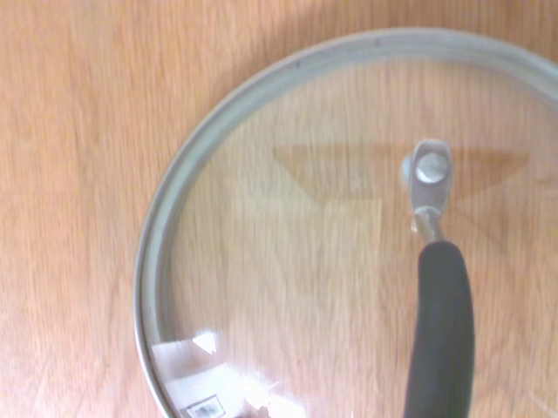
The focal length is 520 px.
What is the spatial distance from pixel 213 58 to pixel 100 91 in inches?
1.54

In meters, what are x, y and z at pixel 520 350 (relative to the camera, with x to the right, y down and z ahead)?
(0.080, 0.047, 0.179)

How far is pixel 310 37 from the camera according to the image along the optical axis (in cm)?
16.4

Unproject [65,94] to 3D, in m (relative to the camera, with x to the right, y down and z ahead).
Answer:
(-0.073, -0.039, 0.174)

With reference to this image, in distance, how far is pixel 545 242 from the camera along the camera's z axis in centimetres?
17.0

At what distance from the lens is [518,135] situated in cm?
16.3

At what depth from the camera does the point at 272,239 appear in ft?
0.583

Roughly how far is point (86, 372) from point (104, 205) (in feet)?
0.214

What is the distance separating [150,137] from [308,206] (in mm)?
58

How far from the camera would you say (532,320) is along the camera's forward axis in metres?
0.176

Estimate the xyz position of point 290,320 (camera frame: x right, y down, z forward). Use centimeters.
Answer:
(0.2, 3.8, 18.4)

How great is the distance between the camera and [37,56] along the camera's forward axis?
0.565 feet

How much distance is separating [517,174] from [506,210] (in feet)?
0.039

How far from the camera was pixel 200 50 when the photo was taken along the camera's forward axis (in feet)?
0.550

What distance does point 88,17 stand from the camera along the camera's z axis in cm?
16.8

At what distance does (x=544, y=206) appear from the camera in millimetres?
167

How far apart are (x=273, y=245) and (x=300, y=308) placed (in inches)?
0.98

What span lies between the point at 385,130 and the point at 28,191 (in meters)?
0.124
